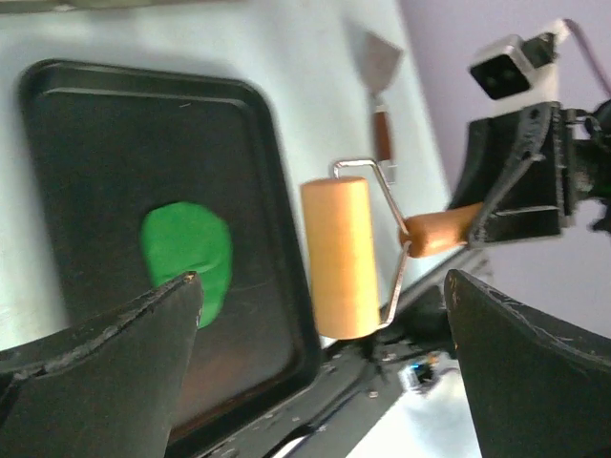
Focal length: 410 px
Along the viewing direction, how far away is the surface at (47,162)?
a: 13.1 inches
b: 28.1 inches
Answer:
a: 13.1 inches
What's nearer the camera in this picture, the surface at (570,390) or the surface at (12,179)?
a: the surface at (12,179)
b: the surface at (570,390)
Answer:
b: the surface at (570,390)
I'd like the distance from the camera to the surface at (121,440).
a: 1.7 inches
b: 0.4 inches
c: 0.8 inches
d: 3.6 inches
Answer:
d: 3.6 inches
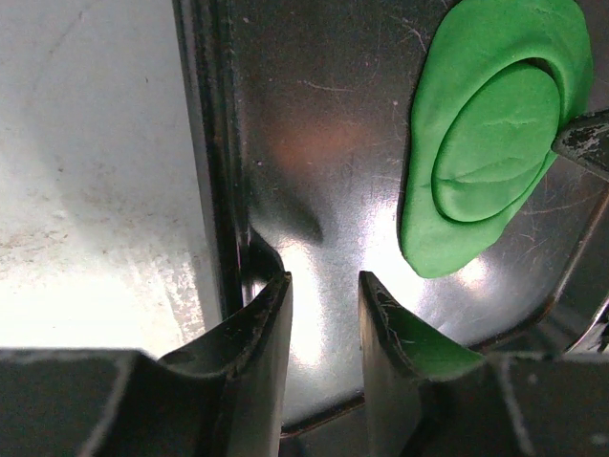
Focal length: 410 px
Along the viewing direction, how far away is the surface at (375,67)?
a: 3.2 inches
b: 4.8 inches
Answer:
b: 4.8 inches
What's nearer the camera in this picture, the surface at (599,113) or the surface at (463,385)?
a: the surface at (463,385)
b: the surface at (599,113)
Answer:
a: the surface at (463,385)
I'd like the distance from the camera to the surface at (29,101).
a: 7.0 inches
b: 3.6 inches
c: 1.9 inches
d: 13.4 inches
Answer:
b: 3.6 inches
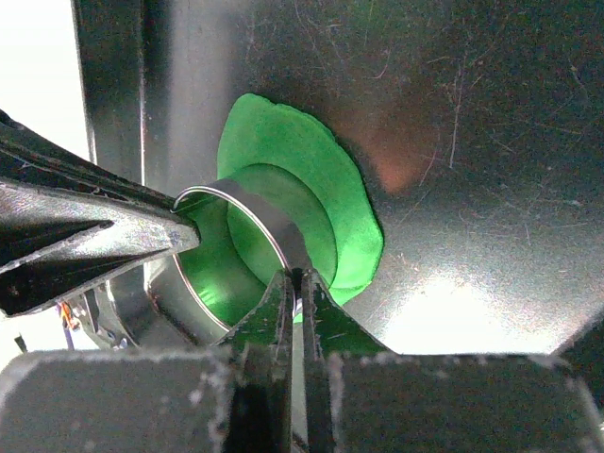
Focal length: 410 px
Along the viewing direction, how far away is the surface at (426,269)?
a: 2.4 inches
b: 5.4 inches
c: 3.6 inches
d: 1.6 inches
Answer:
b: 5.4 inches
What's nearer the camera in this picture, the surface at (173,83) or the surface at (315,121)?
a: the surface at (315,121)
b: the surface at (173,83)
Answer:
a: the surface at (315,121)
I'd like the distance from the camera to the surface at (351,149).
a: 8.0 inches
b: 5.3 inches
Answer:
b: 5.3 inches
